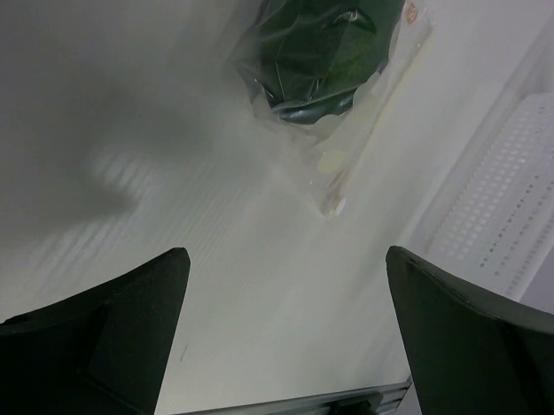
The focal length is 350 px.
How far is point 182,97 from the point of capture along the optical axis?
0.515ft

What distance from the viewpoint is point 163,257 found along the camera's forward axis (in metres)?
0.126

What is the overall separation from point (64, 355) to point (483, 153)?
0.518m

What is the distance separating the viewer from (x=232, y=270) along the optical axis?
0.226m

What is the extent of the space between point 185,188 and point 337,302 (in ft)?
0.756

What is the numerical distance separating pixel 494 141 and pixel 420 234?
0.179 meters

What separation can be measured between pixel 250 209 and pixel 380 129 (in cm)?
13.3

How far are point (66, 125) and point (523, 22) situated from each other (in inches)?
18.34

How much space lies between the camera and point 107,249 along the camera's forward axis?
163 mm

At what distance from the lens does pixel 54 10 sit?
0.116 metres

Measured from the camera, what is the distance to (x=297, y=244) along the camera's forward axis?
0.864 feet

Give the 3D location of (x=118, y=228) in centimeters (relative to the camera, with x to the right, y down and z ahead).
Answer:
(-7.4, 1.0, 16.2)

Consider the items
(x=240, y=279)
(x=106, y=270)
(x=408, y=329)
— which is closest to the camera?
(x=408, y=329)

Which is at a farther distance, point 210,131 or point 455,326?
point 210,131

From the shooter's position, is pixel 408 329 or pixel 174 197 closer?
pixel 408 329

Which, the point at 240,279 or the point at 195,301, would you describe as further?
the point at 240,279

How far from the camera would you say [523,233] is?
14.78 inches

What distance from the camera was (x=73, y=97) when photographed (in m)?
0.130

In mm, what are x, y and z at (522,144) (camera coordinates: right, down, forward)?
(318, -81, 437)

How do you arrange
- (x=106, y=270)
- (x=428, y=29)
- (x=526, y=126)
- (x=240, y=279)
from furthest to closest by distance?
(x=526, y=126)
(x=428, y=29)
(x=240, y=279)
(x=106, y=270)

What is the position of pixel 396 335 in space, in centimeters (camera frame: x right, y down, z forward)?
(19.4, 20.8, 55.3)

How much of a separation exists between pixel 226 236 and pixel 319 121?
94mm

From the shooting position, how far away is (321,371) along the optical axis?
39.9 cm
